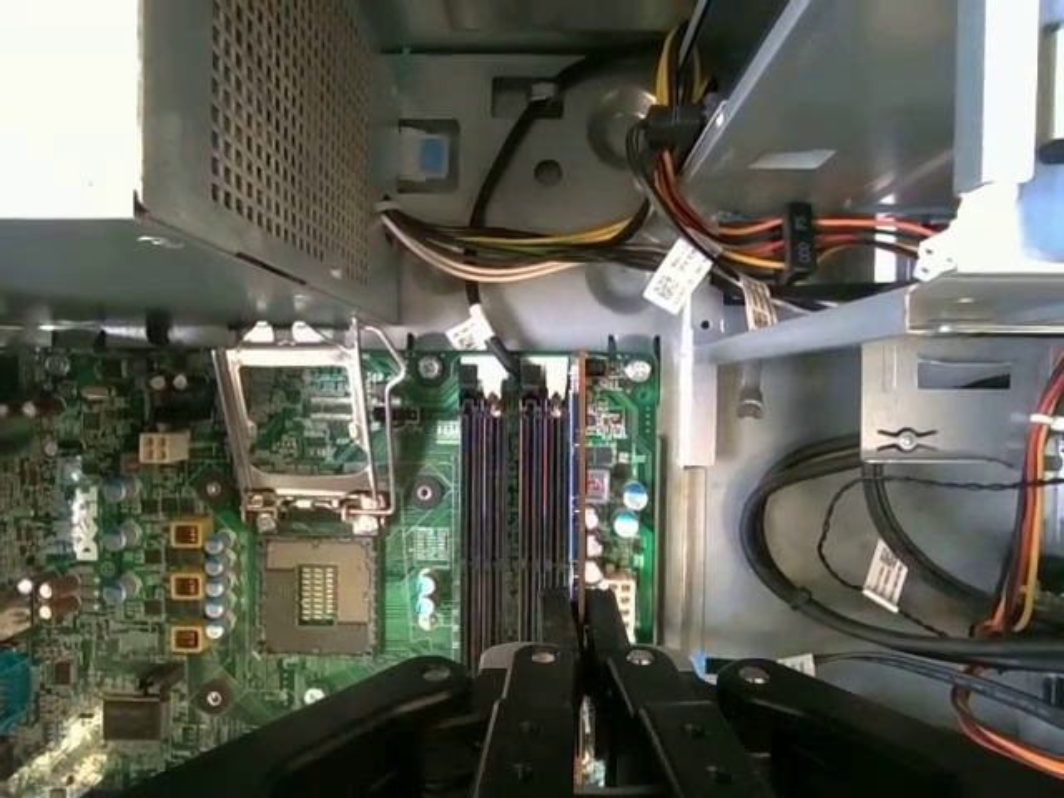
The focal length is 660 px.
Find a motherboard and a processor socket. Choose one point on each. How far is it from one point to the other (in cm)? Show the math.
Motherboard: pixel (98, 499), depth ≈ 23.3 cm
Processor socket: pixel (318, 591), depth ≈ 23.1 cm
Gap across the image ≈ 8.6 cm
Depth gap = 23.3 − 23.1 = 0.2 cm
Total distance = √(gap across the image² + depth gap²) = √(8.6² + 0.2²) = 8.6 cm
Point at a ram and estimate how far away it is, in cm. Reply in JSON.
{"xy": [581, 482], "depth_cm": 22.1}
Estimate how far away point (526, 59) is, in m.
0.235
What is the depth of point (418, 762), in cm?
10.0
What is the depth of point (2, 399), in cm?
22.4
